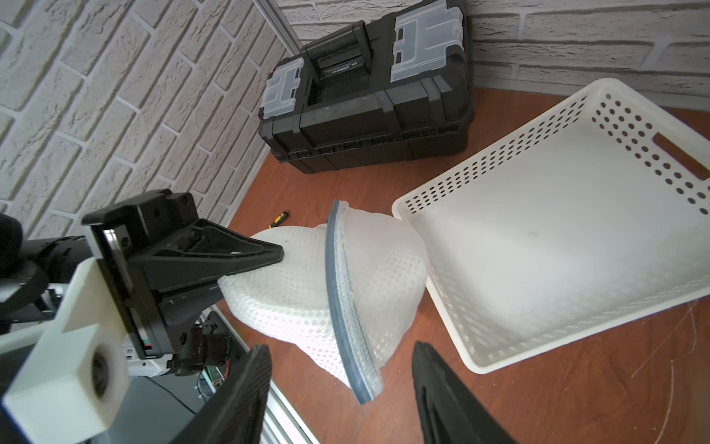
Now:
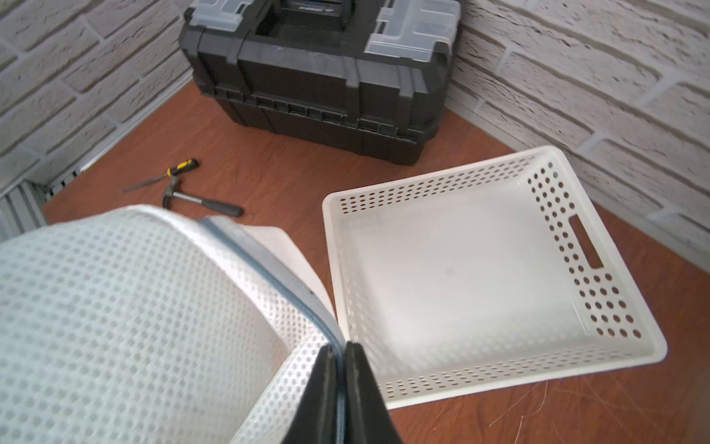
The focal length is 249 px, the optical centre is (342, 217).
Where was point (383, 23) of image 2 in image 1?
[398, 54]
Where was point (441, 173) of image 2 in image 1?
[492, 147]
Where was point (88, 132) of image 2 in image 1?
[212, 219]
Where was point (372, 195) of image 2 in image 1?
[432, 189]
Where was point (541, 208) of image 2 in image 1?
[618, 140]
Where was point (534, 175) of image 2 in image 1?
[596, 112]
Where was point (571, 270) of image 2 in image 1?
[679, 190]
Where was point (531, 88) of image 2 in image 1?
[561, 34]
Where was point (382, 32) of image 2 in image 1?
[400, 61]
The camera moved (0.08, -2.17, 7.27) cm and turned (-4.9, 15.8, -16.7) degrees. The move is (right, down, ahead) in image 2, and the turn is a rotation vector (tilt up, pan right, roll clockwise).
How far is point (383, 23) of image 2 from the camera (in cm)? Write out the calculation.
Same point in image 1: (398, 54)
Lens distortion: small, but non-square pixels can throw off triangulation
Depth ≈ 32.6 cm
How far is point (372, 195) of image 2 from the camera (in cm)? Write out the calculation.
Same point in image 1: (432, 189)
Lens distortion: small
With the camera's turn undone = (432, 189) rotated by (4.9, -15.8, 16.7) degrees = (368, 186)
Disparity in y = 186 - 195 = -9 px, too small to triangulate
Depth ≈ 38.1 cm
